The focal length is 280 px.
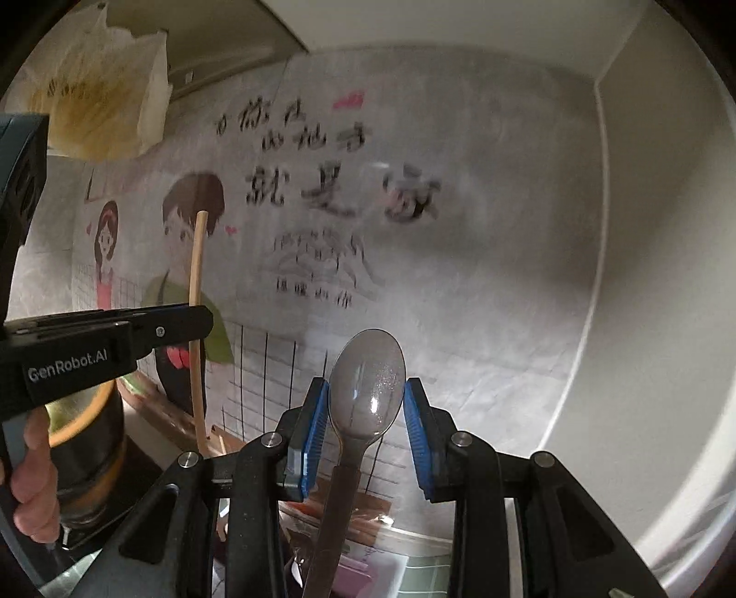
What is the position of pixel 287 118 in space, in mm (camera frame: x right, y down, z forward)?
(-98, -236, 279)

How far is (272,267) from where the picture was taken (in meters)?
0.313

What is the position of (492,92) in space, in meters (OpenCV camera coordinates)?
(0.131, -0.231, 0.210)

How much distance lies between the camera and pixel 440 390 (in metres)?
0.279

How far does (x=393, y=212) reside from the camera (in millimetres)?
265

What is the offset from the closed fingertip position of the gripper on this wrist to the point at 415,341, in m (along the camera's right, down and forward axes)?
(0.046, -0.007, 0.150)

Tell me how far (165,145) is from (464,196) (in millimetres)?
510

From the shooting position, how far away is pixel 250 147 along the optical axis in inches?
11.77

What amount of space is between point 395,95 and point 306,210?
0.164 metres

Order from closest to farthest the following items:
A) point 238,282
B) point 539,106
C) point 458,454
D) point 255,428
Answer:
point 458,454
point 539,106
point 238,282
point 255,428

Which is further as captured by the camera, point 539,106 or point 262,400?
point 262,400

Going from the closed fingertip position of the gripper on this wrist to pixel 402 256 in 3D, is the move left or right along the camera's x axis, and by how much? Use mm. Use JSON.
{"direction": "right", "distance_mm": 32}

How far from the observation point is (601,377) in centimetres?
17.8

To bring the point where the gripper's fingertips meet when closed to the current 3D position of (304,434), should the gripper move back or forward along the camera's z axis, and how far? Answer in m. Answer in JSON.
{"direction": "back", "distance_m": 0.048}

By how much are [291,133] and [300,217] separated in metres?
0.111

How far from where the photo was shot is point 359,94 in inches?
9.85

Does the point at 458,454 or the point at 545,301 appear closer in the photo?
the point at 458,454

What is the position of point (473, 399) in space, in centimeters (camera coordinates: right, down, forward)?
(11.0, 9.0, 27.0)

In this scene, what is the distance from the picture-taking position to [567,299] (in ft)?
0.747

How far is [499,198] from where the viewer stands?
0.233m

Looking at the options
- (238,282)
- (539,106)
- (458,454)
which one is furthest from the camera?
(238,282)

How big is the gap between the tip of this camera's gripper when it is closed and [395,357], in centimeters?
1.9

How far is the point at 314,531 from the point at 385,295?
0.380 metres

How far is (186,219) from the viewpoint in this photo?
349mm

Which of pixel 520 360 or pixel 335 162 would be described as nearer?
pixel 520 360

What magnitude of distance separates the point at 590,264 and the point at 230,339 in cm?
43.5

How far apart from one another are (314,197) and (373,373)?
0.746 ft
